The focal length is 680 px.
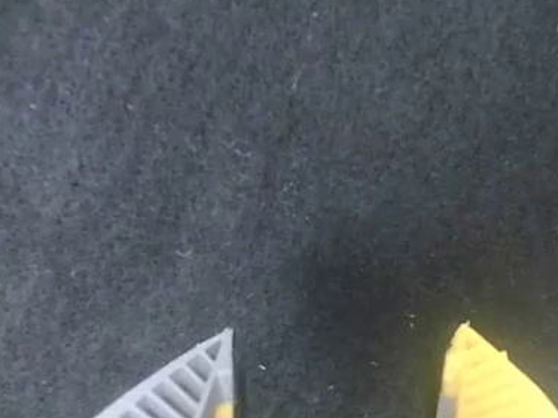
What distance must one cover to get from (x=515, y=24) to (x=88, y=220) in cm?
9.4

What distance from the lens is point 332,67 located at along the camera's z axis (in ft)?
0.44

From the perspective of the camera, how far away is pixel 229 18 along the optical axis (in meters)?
0.13

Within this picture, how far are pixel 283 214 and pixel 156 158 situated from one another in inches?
1.10

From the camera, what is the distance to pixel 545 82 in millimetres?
135

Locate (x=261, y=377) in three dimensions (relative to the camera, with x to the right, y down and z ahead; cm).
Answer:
(-0.4, 3.8, 15.1)

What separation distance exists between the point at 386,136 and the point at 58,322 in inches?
3.14

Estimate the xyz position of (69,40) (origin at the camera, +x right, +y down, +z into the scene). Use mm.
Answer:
(-39, -31, 131)

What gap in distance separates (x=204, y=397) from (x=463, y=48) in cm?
8.2

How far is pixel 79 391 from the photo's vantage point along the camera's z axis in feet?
0.49

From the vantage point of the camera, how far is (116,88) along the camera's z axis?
0.13 meters

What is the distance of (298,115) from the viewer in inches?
5.33

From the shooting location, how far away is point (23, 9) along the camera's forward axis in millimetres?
130

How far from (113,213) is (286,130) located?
0.129ft

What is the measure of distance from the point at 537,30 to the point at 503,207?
0.117ft

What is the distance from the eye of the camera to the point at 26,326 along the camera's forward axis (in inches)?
5.79

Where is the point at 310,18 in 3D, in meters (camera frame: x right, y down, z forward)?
(0.006, -0.036, 0.131)

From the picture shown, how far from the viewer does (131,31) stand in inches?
5.16
